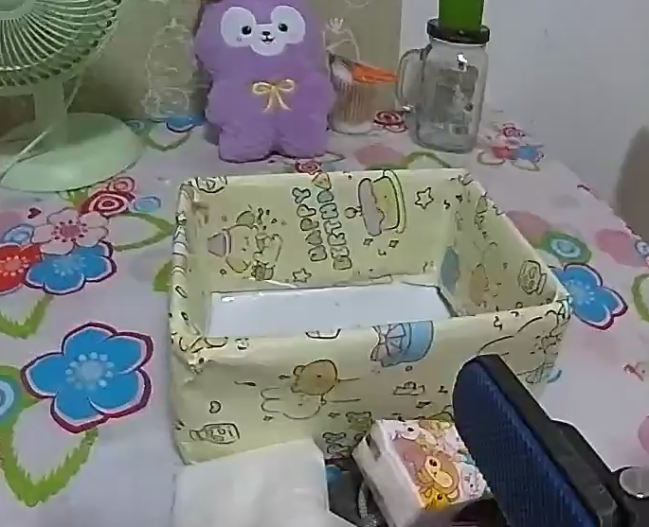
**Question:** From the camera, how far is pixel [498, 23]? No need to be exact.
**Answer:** 72 cm.

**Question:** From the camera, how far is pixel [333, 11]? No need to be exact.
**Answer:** 67 cm.

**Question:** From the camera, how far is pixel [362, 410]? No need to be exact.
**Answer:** 28 cm.

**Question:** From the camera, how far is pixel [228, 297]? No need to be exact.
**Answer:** 40 cm.

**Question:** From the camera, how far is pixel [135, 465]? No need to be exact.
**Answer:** 29 cm.

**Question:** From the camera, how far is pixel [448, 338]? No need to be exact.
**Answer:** 26 cm.

